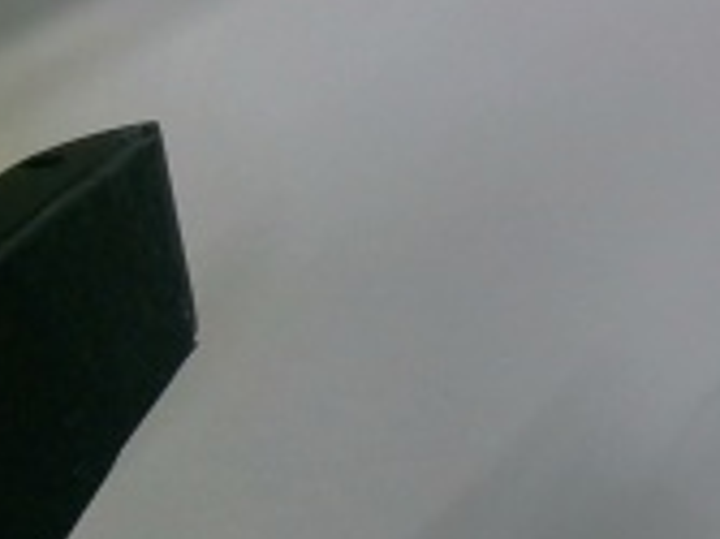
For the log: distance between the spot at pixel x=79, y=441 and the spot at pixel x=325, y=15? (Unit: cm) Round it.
15 cm

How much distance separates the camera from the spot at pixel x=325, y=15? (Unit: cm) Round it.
21 cm

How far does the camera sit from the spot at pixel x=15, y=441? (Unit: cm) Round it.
7 cm

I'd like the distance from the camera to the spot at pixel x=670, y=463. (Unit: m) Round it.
0.14 m

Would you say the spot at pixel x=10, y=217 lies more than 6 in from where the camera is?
no

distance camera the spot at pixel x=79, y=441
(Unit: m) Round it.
0.08 m

